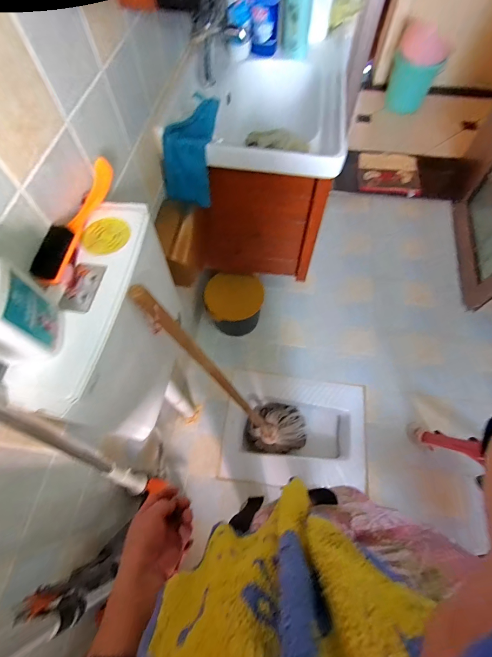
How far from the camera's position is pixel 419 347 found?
1.498 metres

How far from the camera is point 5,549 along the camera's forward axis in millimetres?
453

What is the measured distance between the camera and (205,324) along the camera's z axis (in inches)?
54.12

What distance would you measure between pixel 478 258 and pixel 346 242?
1.925 ft

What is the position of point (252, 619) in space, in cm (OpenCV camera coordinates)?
(0.3, 15.7, 16.4)

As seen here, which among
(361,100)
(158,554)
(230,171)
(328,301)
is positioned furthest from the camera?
(361,100)

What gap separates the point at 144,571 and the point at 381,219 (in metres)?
1.794

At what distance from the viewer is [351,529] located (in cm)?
29.4

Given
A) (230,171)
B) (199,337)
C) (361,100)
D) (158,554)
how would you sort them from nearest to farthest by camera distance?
(158,554), (230,171), (199,337), (361,100)

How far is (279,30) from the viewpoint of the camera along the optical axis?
1.005 metres

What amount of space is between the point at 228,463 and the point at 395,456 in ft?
2.151

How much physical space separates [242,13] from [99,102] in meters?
0.693

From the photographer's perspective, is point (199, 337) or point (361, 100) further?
point (361, 100)

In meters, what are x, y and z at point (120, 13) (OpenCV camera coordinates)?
(-0.230, -0.575, 0.557)

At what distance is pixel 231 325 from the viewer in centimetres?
139.7

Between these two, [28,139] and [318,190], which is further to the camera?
[318,190]

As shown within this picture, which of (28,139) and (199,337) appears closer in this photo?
(28,139)

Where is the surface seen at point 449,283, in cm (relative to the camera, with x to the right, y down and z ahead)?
(102.7, -22.6, 154.1)

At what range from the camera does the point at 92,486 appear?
66.9cm

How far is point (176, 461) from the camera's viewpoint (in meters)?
1.204

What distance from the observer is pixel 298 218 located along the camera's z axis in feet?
3.171

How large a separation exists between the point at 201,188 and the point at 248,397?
0.889 meters

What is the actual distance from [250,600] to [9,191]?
490 mm
